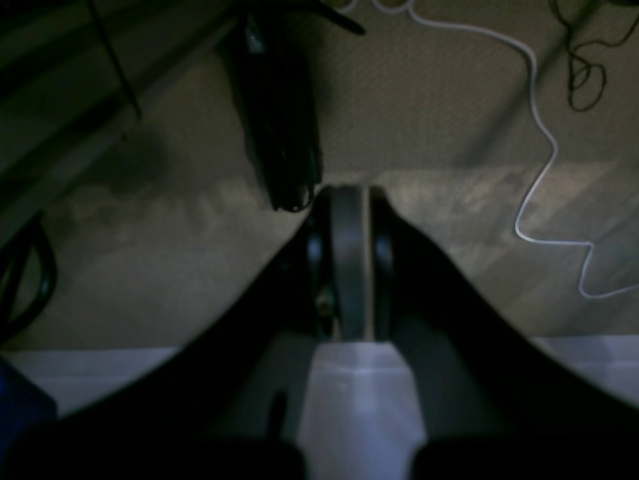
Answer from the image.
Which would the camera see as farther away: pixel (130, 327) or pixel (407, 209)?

pixel (130, 327)

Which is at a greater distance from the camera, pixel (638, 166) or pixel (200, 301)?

pixel (200, 301)

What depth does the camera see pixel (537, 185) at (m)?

roughly 0.736 metres

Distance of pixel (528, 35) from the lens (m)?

roughly 0.549 metres

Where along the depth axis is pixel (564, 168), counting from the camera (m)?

roughly 0.706 metres

